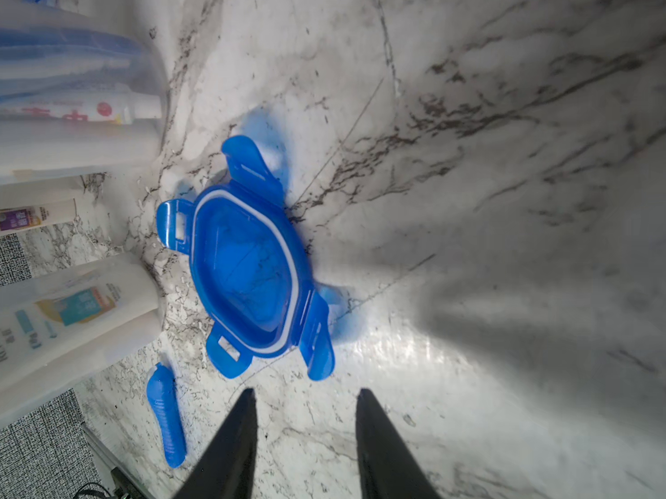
**Question:** Which is farther from the spot the photo was taken from, the surface at (444, 380) or the surface at (190, 197)?
**Answer:** the surface at (190, 197)

**Question:** Is it the case that the surface at (526, 490) lies farther from the camera than the surface at (45, 469)?
**Answer:** nope

**Question:** Check whether the surface at (657, 250) lies at a greater depth than the surface at (422, 427).
**Answer:** nope

**Question:** What depth would a depth sensor at the camera report for the surface at (613, 48)?
**Answer:** 6.9 cm

